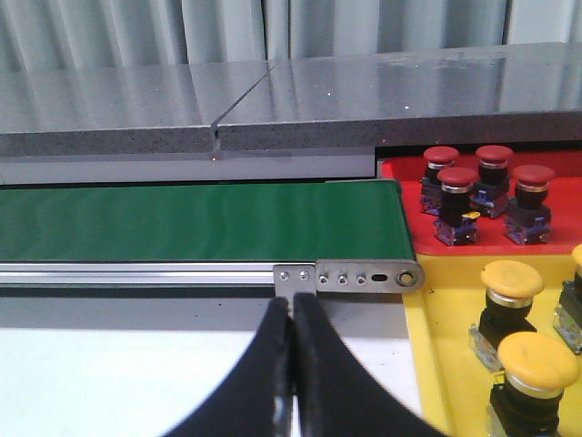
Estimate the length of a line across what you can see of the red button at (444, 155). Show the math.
True span ≈ 3.7 cm
Edges: (423, 155), (458, 155)
Apparent span = 458 - 423 = 35 px
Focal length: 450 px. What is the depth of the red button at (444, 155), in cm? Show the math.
Distance from the camera = focal length · true span / apparent span = 450 · 3.7 / 35 = 47.6 cm
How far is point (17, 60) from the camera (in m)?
1.345
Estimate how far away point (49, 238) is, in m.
0.411
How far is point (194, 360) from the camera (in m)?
0.358
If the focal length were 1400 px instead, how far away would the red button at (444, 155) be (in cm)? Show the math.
Distance from the camera = focal length · true span / apparent span = 1400 · 3.7 / 35 = 148.0 cm
